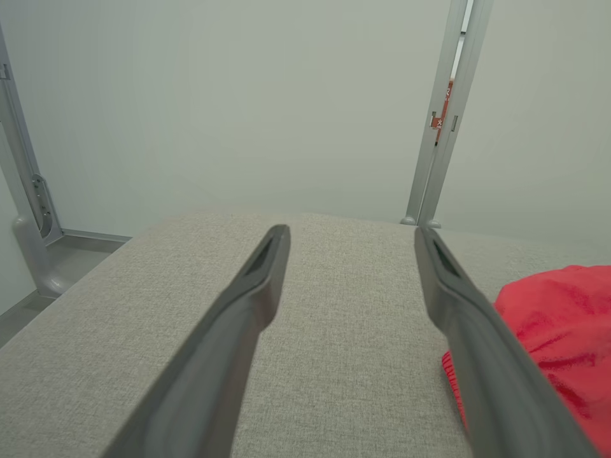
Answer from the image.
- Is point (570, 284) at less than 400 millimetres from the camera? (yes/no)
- Yes
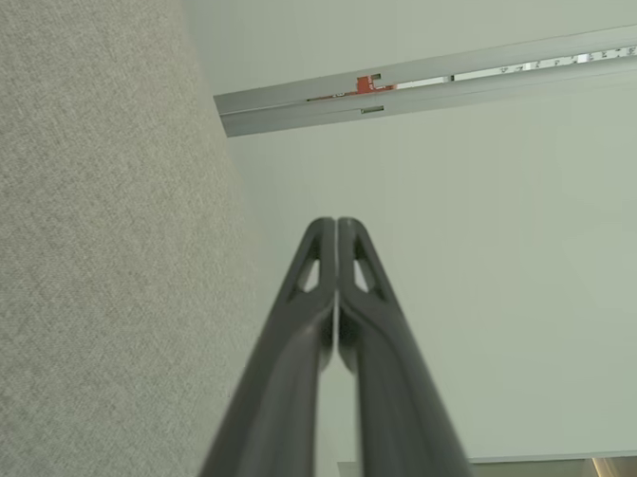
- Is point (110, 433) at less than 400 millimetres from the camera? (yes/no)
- Yes
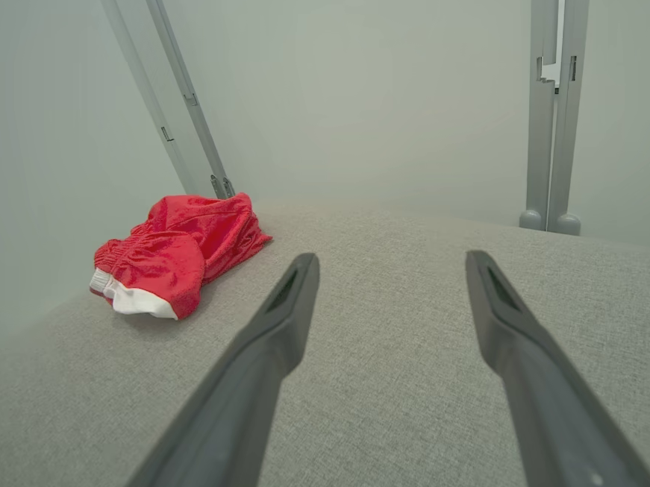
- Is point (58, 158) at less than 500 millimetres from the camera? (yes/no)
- No
